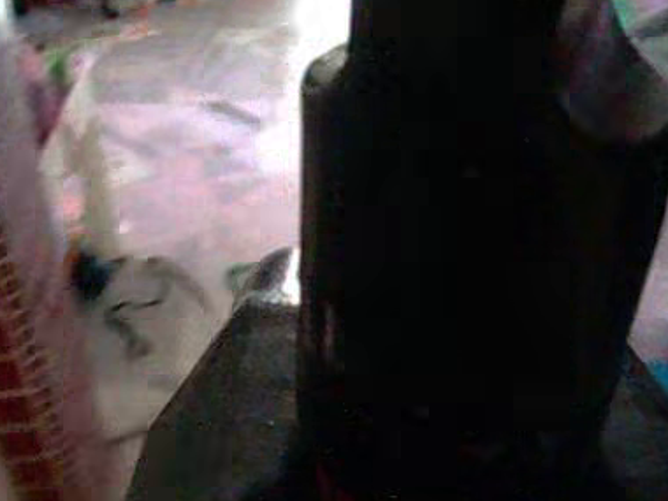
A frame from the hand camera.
Prompt: From this vantage point, how far off is the point at (188, 428) (inches)?
Response: It's about 2.5 inches away.

Prompt: From where the camera stands, is the point at (137, 480) or the point at (67, 111) closer?
Response: The point at (137, 480) is closer.

Prompt: Need depth of the point at (69, 440) from the camera. (Unit: inches)
Response: I'd estimate 31.1 inches.

Prompt: Give the depth of the point at (660, 419) relative to the camera. (Unit: inches)
Response: Somewhere near 2.5 inches.

Prompt: What distance separates the point at (34, 338) from the camera (inches)?
Response: About 27.0 inches from the camera.

Prompt: Checking: how far is the point at (287, 371) from my camera right now (inches)?
Response: I'd say 2.6 inches.

